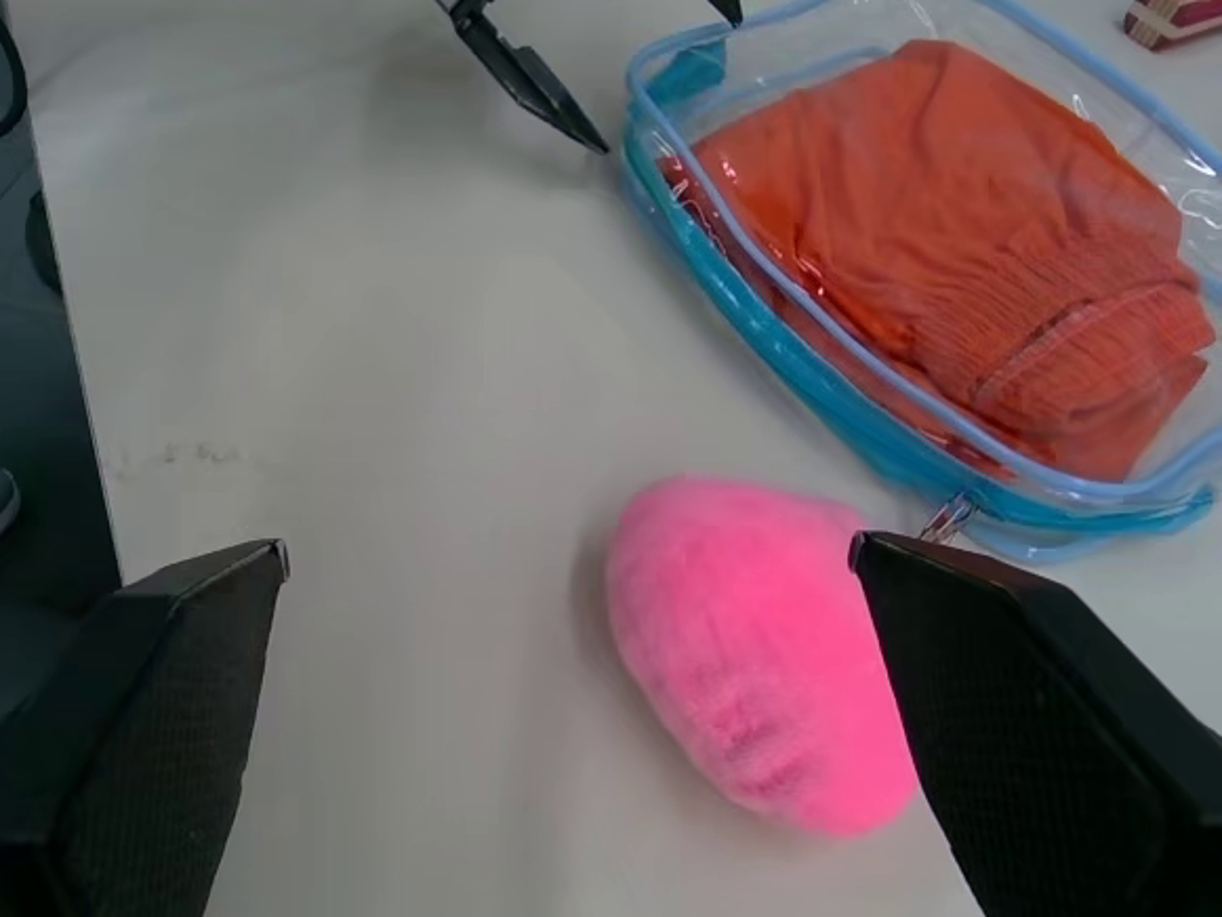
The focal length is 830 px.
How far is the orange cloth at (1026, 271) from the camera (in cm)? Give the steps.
Physical size ≈ 18.3 cm
Opposite edges: (792, 93), (1187, 394)
Apparent size = √((1187 - 792)² + (394 - 93)²) = 497 px
Depth = focal length × physical size / apparent size = 830 × 18.3 / 497 = 30.6 cm
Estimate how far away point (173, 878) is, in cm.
6.9
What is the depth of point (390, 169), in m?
0.334
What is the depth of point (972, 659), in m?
0.077
